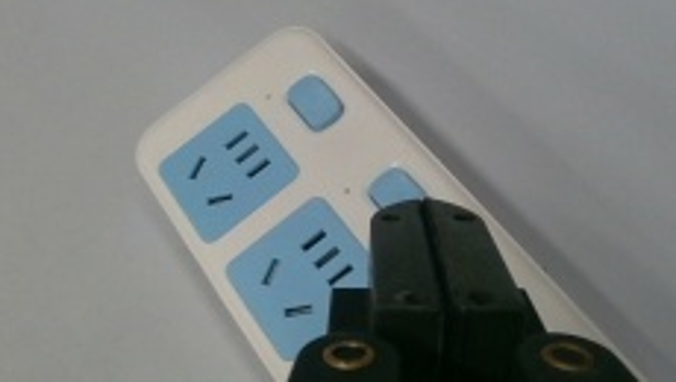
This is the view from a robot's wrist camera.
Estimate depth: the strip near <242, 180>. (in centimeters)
18.7 cm
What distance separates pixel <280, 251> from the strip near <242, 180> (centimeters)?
2.6 cm
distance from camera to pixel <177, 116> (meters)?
0.202 m
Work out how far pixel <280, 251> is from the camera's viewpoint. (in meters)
0.175 m
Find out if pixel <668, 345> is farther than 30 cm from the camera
no
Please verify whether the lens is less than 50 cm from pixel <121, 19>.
yes
